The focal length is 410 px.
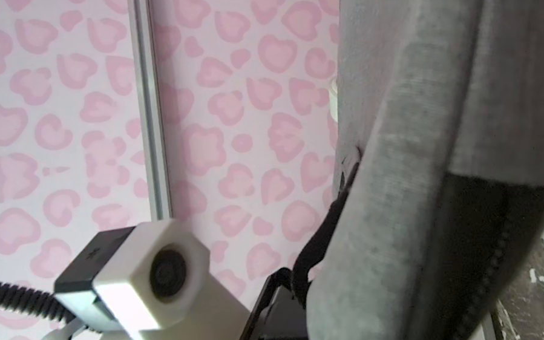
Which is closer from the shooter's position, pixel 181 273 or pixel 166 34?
pixel 181 273

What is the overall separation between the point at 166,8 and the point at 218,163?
27.8cm

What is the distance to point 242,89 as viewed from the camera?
791 millimetres

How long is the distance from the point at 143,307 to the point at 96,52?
2.361 ft

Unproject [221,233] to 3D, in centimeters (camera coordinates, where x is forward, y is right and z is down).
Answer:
(80.2, -8.2, 10.4)

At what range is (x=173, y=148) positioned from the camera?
0.803 m

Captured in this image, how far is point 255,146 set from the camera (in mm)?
793

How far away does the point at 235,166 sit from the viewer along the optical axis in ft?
2.613

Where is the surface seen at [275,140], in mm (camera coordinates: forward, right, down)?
(789, 13, -53)

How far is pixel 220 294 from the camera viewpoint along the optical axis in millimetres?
214

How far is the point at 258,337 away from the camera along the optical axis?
8.10 inches

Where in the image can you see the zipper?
(479, 289)

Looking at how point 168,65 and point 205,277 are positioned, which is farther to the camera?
point 168,65

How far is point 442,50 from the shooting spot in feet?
0.201

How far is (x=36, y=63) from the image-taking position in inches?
32.01

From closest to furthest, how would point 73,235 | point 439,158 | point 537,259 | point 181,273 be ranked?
point 439,158, point 181,273, point 537,259, point 73,235

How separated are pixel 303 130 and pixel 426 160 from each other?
2.376ft

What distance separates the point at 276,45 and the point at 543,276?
637 millimetres
